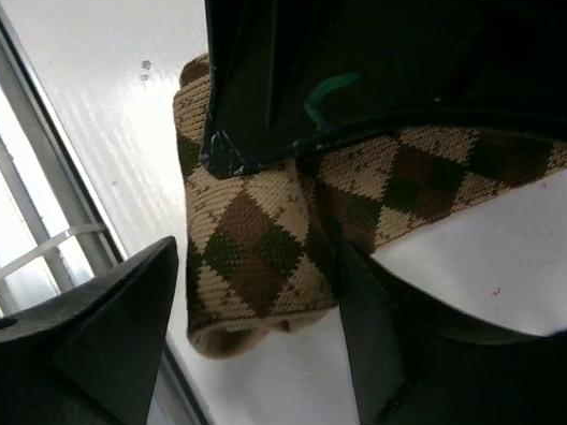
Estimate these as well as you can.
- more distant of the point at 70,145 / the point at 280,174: The point at 70,145.
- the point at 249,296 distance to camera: 12 cm.
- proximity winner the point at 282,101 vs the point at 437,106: The point at 437,106.
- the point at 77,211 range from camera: 18 cm.
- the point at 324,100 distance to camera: 10 cm.
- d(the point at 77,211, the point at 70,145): 3 cm.
